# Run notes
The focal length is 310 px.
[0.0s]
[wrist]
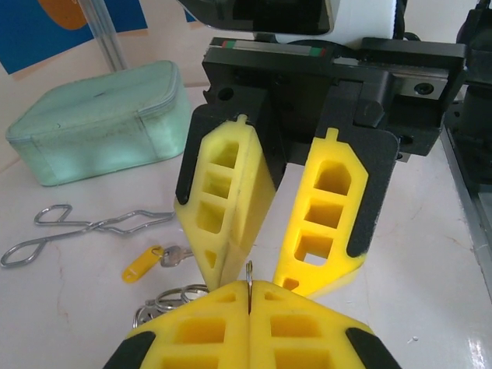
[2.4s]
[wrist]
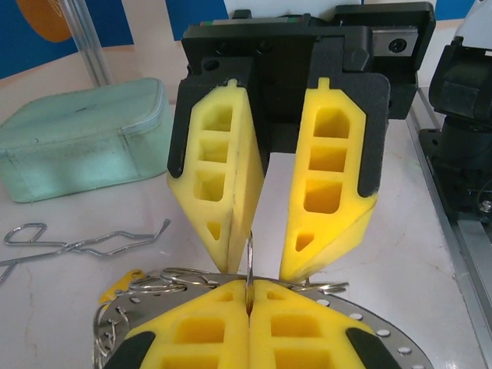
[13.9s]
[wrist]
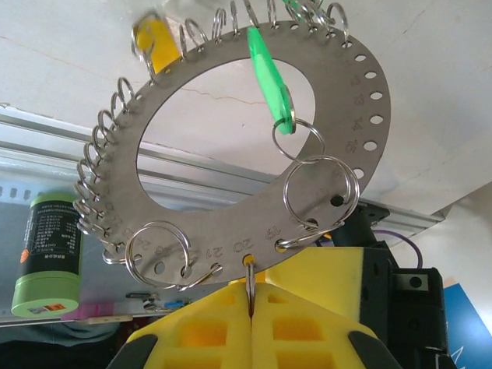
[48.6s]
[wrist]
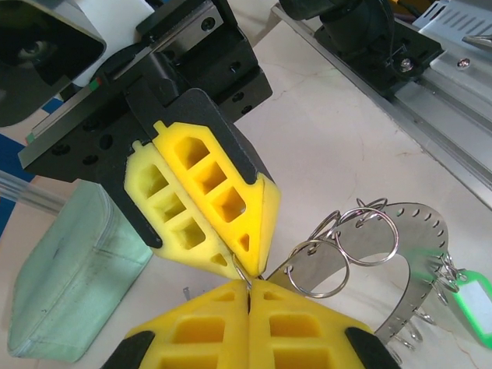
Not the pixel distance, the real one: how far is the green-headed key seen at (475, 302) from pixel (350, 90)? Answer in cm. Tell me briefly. Around 25.9 cm, point to point.
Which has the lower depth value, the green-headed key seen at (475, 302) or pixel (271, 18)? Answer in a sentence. The green-headed key seen at (475, 302) is nearer.
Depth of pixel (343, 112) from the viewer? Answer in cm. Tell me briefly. About 35.6 cm from the camera.
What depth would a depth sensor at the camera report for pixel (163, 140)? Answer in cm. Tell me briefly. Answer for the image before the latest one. Roughly 28.3 cm from the viewpoint.
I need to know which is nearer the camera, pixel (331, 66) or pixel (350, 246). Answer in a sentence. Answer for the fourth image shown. It looks like pixel (350, 246) is nearer.
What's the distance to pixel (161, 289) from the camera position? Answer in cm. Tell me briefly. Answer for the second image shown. Depth: 10.5 cm.
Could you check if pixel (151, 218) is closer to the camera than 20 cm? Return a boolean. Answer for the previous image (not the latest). true
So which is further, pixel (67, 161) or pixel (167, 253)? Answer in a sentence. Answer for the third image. The farther one is pixel (67, 161).
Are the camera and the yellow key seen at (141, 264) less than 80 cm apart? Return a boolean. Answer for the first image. true
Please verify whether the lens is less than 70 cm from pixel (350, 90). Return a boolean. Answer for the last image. true
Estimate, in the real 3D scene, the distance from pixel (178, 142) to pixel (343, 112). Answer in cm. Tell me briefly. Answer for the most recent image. roughly 29.1 cm
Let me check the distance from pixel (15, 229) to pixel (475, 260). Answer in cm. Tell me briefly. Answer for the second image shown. ~52.7 cm
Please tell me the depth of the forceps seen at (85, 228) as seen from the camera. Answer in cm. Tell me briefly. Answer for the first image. Somewhere near 37.3 cm.
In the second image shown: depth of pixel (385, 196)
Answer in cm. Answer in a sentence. Pixel (385, 196) sits about 36.8 cm away.
